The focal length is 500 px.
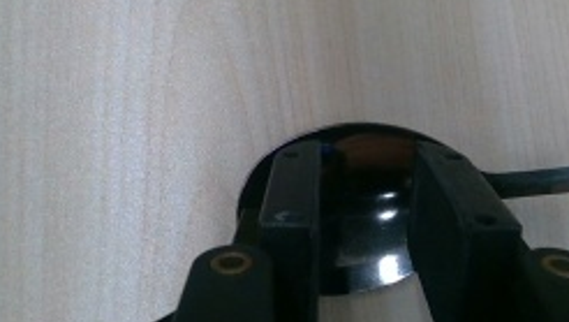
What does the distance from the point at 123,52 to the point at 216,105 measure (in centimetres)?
2.4

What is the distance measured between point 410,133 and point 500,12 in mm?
39

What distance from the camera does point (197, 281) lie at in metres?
0.07

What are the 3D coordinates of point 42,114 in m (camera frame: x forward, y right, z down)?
(0.113, -0.053, -0.010)

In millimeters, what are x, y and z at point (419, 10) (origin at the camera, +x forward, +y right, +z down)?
(119, 33, -37)

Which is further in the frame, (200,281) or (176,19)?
(176,19)

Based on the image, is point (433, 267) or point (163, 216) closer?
point (433, 267)

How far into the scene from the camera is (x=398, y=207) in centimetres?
9.6

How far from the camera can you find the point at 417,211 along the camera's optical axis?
90 mm

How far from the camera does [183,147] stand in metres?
0.11

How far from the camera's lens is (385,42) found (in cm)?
11.8

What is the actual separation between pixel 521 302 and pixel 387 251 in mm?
32

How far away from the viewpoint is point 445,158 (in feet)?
0.29

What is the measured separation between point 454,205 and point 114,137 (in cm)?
7.5

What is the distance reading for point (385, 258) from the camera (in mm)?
95

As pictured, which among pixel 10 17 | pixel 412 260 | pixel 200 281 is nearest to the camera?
pixel 200 281

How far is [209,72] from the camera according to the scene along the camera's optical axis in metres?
0.12

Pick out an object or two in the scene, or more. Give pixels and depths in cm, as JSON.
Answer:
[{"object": "dark spoon bowl", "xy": [364, 260], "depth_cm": 9.5}]
